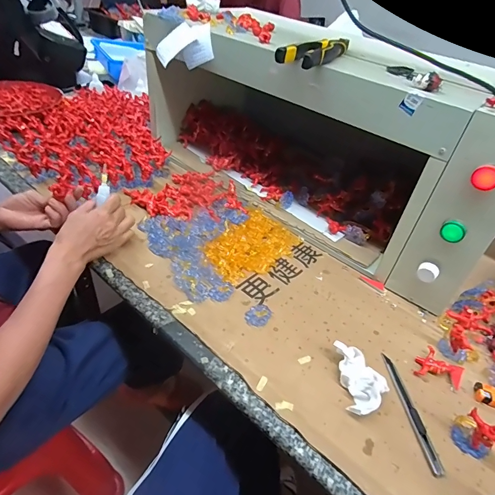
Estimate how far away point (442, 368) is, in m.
0.436
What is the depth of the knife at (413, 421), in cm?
39.8
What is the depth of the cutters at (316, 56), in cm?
49.5
